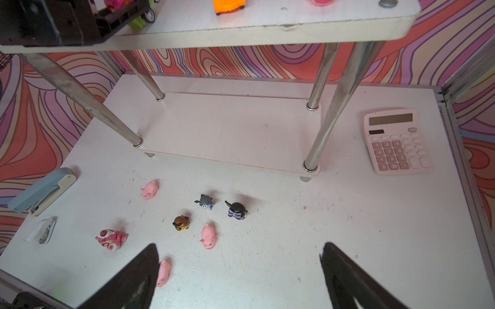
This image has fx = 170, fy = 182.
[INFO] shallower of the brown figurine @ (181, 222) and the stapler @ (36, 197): The brown figurine
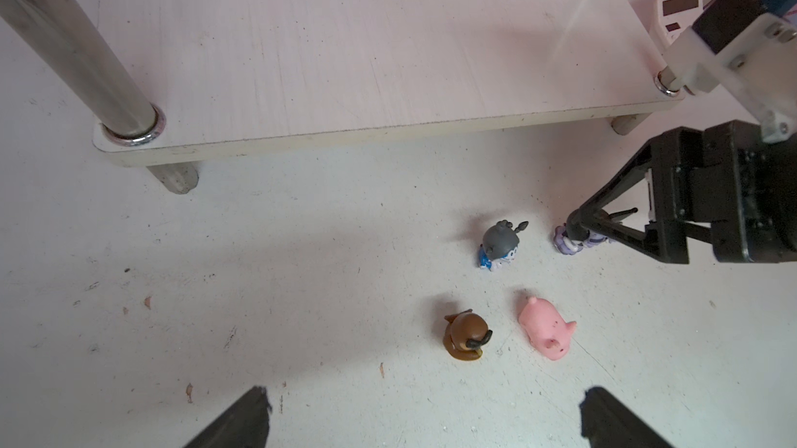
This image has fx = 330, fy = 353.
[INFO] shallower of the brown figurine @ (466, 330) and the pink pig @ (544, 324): The brown figurine
